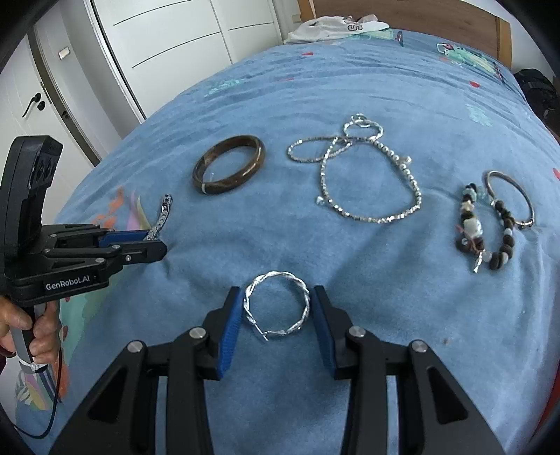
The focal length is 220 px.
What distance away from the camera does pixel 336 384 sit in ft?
0.27

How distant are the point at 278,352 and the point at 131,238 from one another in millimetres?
160

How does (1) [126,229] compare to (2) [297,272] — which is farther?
(1) [126,229]

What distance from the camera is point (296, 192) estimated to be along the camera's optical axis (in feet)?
0.51

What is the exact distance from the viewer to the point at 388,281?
10.2cm

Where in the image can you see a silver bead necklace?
[364, 171]

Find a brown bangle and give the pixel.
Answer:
[228, 164]

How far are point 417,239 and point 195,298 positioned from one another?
0.472 ft

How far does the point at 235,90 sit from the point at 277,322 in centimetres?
42.3

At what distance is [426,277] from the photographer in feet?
0.31

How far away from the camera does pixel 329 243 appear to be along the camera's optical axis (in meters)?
0.12

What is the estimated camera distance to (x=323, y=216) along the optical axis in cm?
13.7

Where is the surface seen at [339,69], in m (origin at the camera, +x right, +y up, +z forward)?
(0.129, 0.344, 0.331)

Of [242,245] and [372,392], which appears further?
[242,245]

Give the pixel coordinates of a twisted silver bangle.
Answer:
(278, 308)

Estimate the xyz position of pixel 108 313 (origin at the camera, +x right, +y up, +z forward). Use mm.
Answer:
(-149, -68, 137)

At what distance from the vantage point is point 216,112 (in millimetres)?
294

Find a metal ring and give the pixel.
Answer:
(530, 205)

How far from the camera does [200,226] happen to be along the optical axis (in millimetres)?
163

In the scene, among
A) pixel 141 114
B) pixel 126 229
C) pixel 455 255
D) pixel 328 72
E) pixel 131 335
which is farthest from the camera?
pixel 141 114

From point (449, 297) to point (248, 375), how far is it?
11.5cm
